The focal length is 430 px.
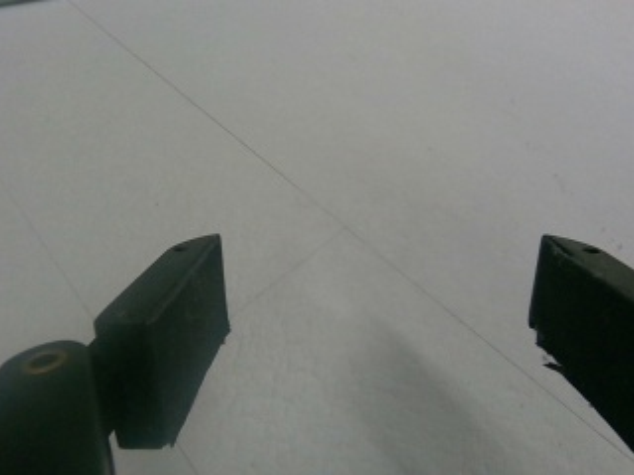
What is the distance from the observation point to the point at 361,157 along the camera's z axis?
0.20 meters

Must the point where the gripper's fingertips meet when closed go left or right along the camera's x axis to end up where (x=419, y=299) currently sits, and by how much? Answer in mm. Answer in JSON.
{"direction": "right", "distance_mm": 23}

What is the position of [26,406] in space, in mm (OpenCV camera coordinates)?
(-37, 22, 56)

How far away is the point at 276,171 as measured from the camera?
19.8 centimetres

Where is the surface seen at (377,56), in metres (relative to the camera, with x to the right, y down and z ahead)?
(0.035, -0.105, 0.248)

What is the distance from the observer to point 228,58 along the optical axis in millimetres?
252

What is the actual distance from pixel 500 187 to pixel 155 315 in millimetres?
163

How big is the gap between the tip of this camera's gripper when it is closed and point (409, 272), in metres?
0.06

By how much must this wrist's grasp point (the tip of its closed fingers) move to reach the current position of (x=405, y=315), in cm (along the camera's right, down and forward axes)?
(1.7, 2.2, 4.2)

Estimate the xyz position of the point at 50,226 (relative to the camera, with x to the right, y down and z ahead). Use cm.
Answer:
(-11.1, -0.5, 18.5)

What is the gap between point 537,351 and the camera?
144mm

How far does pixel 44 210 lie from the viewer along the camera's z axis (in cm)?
19.0

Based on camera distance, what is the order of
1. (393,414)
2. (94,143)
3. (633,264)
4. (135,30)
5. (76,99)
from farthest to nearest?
(135,30) > (76,99) > (94,143) > (633,264) > (393,414)

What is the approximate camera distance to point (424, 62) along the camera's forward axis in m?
0.24

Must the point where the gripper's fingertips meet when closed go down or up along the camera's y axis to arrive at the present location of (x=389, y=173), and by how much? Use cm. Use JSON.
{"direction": "up", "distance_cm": 3.6}

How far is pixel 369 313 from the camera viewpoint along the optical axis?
0.15 metres

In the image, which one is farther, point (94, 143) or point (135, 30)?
point (135, 30)

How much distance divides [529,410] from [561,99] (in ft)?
0.55

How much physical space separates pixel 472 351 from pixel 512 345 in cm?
1.4

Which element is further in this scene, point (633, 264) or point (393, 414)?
point (633, 264)

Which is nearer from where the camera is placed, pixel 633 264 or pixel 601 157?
pixel 633 264

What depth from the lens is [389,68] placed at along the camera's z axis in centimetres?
24.1

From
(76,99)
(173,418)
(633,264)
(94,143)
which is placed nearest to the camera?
(173,418)

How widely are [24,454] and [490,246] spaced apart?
6.24 inches

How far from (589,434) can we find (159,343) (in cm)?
13.2

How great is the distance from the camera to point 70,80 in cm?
24.5

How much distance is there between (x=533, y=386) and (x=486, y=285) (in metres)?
0.04
